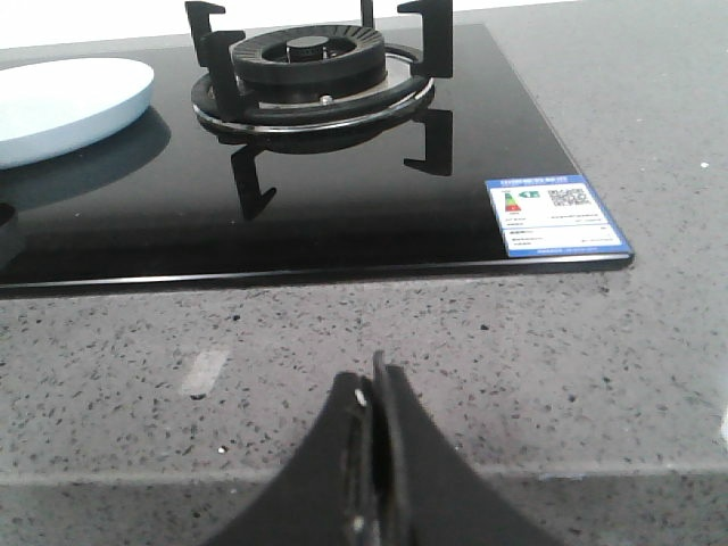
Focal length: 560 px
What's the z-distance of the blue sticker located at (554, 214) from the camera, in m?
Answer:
0.243
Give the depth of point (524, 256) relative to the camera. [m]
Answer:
0.221
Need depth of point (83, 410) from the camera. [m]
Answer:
0.181
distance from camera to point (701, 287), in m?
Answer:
0.207
